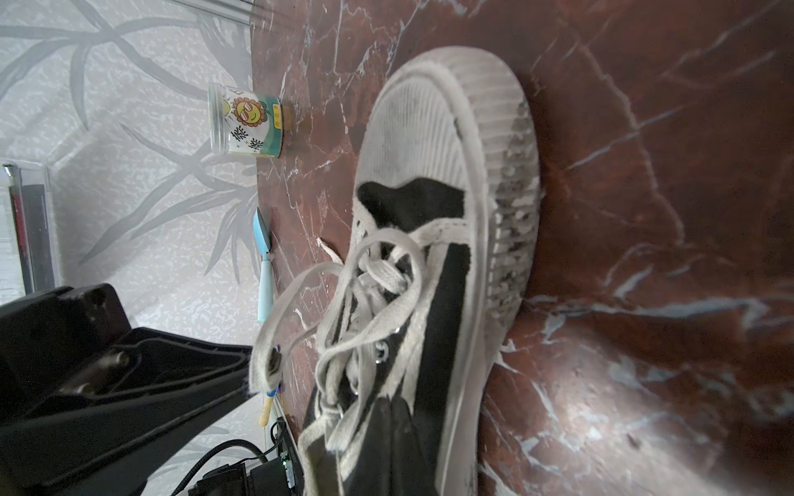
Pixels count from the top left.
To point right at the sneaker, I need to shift 11 millimeters right and 21 millimeters up.
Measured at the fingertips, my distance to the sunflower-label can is 391 millimeters.
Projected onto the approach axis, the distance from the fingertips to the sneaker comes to 15 millimeters.
